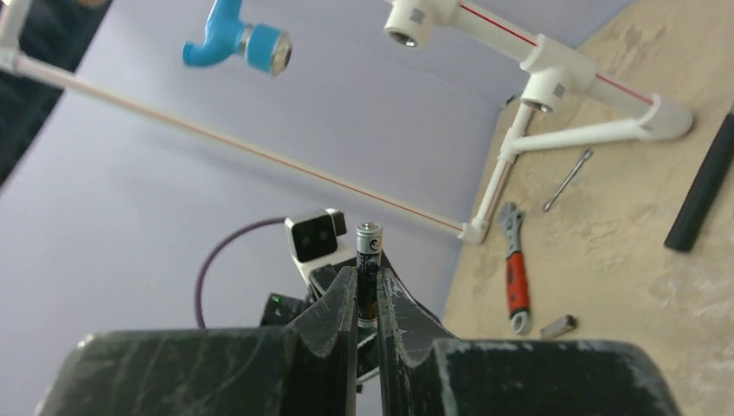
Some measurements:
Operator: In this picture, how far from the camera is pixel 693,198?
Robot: 32.6 cm
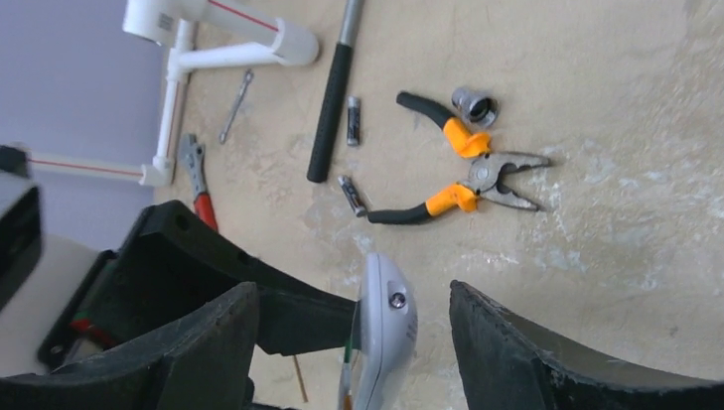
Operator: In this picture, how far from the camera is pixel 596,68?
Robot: 23.9 cm
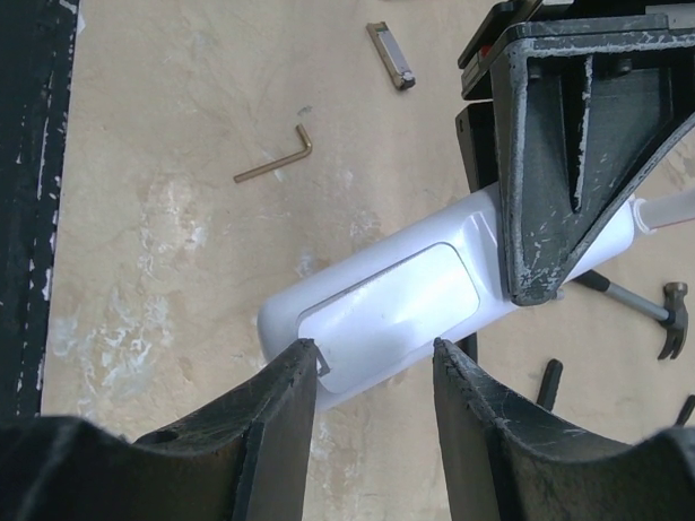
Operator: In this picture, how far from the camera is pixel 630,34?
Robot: 13.9 cm
